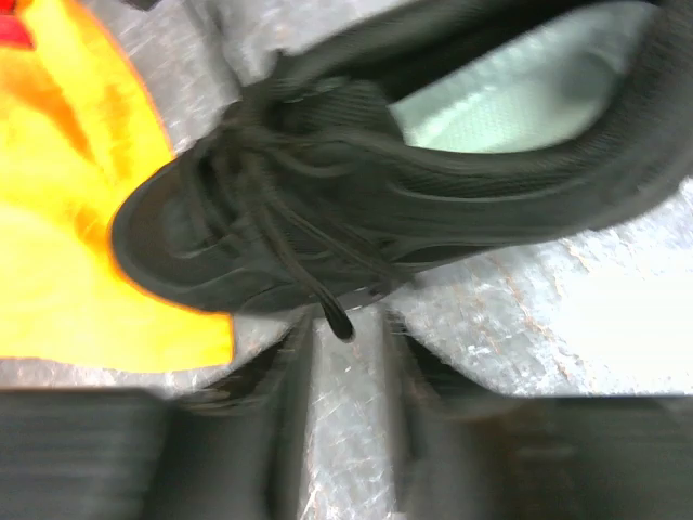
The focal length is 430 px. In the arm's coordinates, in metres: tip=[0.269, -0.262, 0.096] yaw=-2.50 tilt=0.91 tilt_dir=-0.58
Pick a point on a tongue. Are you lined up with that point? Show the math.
Tongue: pixel (354, 105)
Spot straight below the gripper: (412, 289)
Gap right in the picture ≈ 0.010 m (as if seen from straight overhead; perspective puts the point's pixel left of the landing spot)
Gap up in the picture ≈ 0.066 m
Picture right, in the arm's axes = (cos(yaw), sin(yaw)) = (cos(-2.50), sin(-2.50)) = (-0.801, -0.598)
Picture up, in the arm's axes = (-sin(yaw), cos(yaw)) = (0.598, -0.801)
Move = gap right * picture right + gap up * picture up = 0.010 * (-0.801, -0.598) + 0.066 * (0.598, -0.801) = (0.031, -0.059) m
New position = tip + move = (0.269, -0.262) + (0.031, -0.059) = (0.300, -0.321) m
Distance to move = sqrt(0.031^2 + (-0.059)^2) = 0.067 m
Lined up (within 0.02 m)? 0.067 >= 0.02, so no
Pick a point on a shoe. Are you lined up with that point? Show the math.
Shoe: pixel (448, 130)
Spot straight below the gripper: (412, 289)
Gap right in the picture ≈ 0.028 m
Gap up in the picture ≈ 0.070 m
Picture right, in the arm's axes = (cos(yaw), sin(yaw)) = (cos(-2.50), sin(-2.50)) = (-0.801, -0.598)
Picture up, in the arm's axes = (-sin(yaw), cos(yaw)) = (0.598, -0.801)
Move = gap right * picture right + gap up * picture up = 0.028 * (-0.801, -0.598) + 0.070 * (0.598, -0.801) = (0.019, -0.073) m
New position = tip + move = (0.269, -0.262) + (0.019, -0.073) = (0.288, -0.335) m
Distance to move = sqrt(0.019^2 + (-0.073)^2) = 0.075 m
Lined up (within 0.02 m)? 0.075 >= 0.02, so no
